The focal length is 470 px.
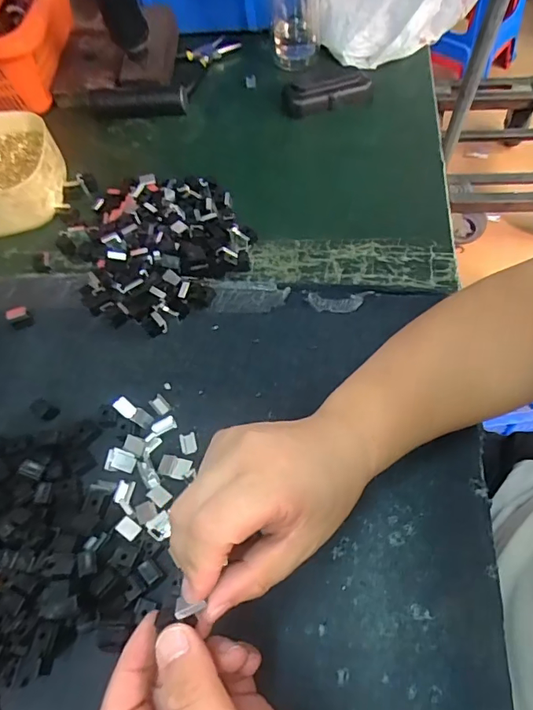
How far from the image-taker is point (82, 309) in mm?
472

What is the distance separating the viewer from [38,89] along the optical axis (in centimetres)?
66.0

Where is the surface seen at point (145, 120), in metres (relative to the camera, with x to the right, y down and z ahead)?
(-0.139, -0.278, 0.629)

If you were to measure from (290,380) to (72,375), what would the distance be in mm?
191

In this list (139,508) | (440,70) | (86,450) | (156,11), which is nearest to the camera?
(139,508)

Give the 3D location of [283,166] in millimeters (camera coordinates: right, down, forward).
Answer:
(28, -224, 602)

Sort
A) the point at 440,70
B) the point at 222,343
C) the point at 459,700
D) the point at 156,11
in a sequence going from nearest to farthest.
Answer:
the point at 459,700 → the point at 222,343 → the point at 156,11 → the point at 440,70

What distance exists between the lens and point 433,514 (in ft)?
1.044

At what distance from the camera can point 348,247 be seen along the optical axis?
483 mm

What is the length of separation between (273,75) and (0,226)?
390 mm

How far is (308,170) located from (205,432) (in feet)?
1.218

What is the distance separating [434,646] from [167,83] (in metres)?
0.685

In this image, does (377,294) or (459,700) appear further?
(377,294)

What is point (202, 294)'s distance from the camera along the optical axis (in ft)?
1.499

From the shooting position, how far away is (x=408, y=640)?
0.277m

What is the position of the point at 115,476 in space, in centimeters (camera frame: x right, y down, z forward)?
(-11.2, 9.7, 37.3)

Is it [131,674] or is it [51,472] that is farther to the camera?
[51,472]

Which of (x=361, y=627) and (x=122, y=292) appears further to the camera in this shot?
(x=122, y=292)

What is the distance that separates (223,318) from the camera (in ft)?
1.476

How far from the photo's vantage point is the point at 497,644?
10.50 inches

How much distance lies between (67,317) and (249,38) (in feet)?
1.651

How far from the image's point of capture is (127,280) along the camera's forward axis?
0.470 m

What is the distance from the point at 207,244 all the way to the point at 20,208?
20.6 centimetres
